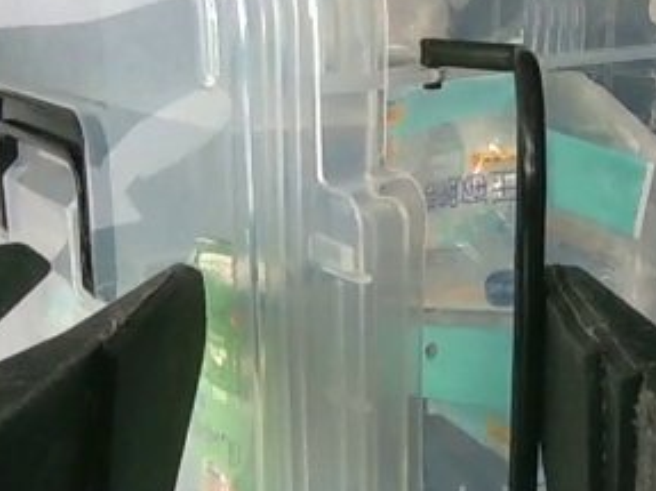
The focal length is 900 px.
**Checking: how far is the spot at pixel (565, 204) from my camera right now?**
22.9 centimetres

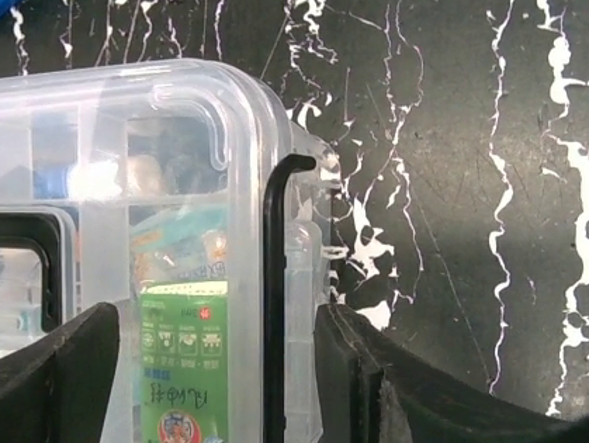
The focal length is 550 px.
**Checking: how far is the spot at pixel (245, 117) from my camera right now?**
16.0 centimetres

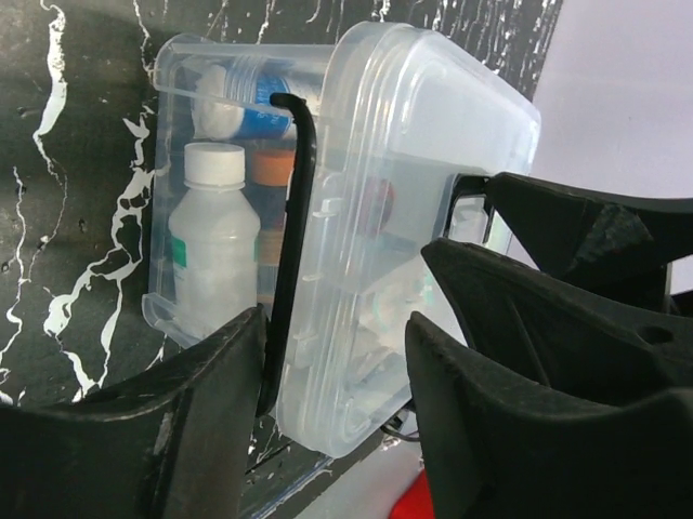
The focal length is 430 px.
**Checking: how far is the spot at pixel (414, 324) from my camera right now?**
13.2 centimetres

